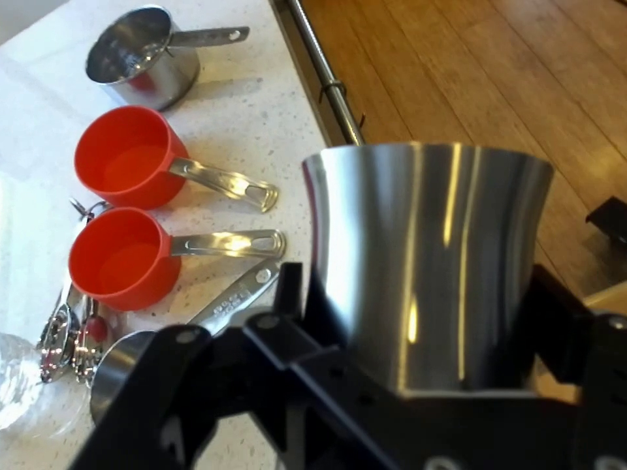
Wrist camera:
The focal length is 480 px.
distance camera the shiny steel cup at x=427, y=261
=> 11.7 centimeters
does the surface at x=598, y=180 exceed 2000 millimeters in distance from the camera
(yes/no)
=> No
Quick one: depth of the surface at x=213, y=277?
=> 30.8 centimeters
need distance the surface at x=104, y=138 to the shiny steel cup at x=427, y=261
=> 31.1 centimeters
